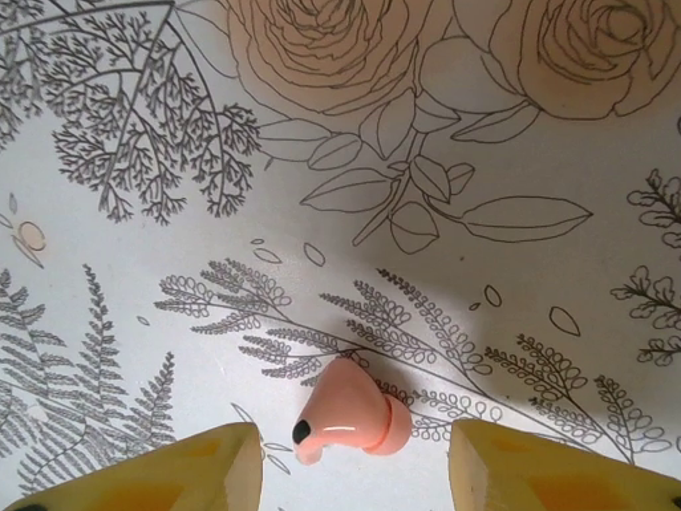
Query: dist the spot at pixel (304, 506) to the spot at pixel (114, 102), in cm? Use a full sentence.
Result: The segment joining the spot at pixel (304, 506) and the spot at pixel (114, 102) has a length of 10.4 cm.
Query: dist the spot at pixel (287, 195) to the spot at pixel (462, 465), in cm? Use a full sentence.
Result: The segment joining the spot at pixel (287, 195) and the spot at pixel (462, 465) has a length of 5.7 cm.
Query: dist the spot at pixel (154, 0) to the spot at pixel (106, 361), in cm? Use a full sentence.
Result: The segment joining the spot at pixel (154, 0) and the spot at pixel (106, 361) has a length of 8.7 cm.
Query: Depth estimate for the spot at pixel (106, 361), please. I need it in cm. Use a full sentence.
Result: The depth of the spot at pixel (106, 361) is 13.3 cm.
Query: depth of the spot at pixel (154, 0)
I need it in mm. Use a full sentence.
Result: The spot at pixel (154, 0) appears at a camera distance of 92 mm.
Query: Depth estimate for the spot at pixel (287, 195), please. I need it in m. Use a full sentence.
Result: Seen from the camera, the spot at pixel (287, 195) lies at a depth of 0.099 m.
